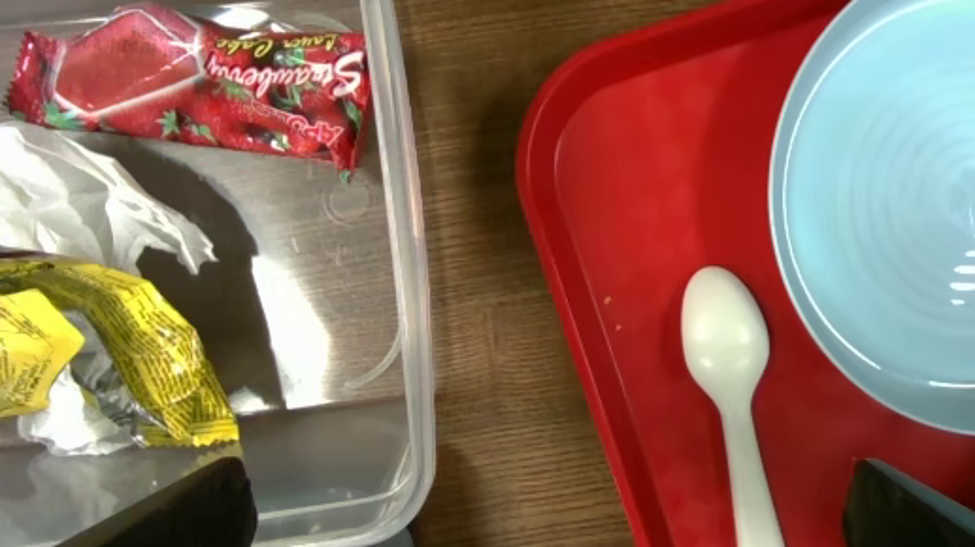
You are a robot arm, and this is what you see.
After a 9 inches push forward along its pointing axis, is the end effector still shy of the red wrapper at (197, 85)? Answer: Nope
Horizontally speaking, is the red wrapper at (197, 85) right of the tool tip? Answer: Nope
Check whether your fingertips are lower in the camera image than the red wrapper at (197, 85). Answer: Yep
